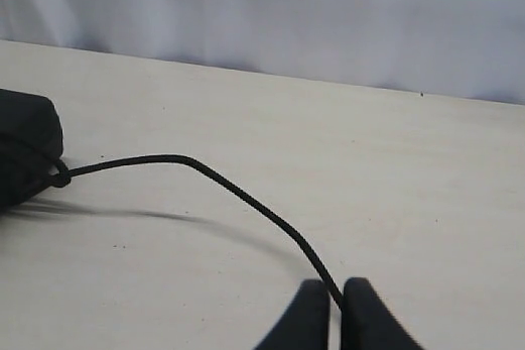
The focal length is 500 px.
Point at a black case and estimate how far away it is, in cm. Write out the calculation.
Position in the image: (30, 120)
Edge pixels: (31, 95), (31, 196)
Size in the image = 196 − 95 = 101 px
Actual size ≈ 8.6 cm
Depth = focal length × actual size / size in the image = 500 × 8.6 / 101 = 42.6 cm
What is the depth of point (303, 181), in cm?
49.3
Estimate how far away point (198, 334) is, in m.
0.331
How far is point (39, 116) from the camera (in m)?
0.409
